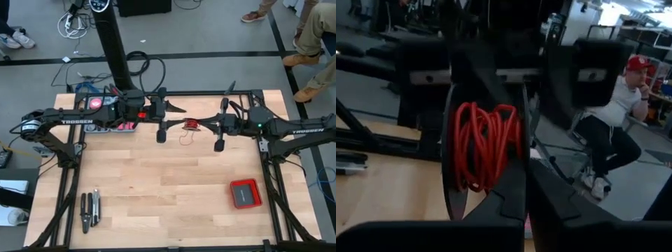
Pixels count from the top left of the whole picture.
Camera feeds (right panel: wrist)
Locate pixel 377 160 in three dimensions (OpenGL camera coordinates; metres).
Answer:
(-0.315, -0.086, -0.602)

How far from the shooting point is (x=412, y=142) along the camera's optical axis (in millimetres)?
694

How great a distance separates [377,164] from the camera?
1.933 ft

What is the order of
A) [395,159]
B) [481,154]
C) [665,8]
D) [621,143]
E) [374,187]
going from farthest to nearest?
[665,8], [621,143], [395,159], [374,187], [481,154]

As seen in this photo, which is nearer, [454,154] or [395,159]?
[454,154]

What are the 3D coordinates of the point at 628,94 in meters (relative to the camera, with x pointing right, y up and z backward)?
(1.230, 0.313, -2.422)

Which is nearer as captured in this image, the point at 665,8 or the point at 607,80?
the point at 607,80

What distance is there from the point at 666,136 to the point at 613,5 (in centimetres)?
285.2

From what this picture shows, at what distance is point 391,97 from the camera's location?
10.119 feet

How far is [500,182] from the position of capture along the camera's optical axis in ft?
0.260

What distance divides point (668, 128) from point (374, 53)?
216.71 inches

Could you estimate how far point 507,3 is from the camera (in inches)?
7.97

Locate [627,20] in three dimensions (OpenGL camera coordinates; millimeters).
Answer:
(2467, 2121, -4885)

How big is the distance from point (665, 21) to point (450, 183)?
5957mm

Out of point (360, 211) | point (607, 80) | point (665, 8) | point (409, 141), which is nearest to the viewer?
point (607, 80)

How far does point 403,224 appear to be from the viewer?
35mm

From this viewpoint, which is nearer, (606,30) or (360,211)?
(360,211)

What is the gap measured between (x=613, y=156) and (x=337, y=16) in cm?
539.1

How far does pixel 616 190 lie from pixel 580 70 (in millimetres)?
2588

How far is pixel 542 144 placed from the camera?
302.3 cm

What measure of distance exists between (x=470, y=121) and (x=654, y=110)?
232.83 inches

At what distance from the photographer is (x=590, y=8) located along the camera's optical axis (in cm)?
486.2

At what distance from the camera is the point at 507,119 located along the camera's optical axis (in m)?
0.120
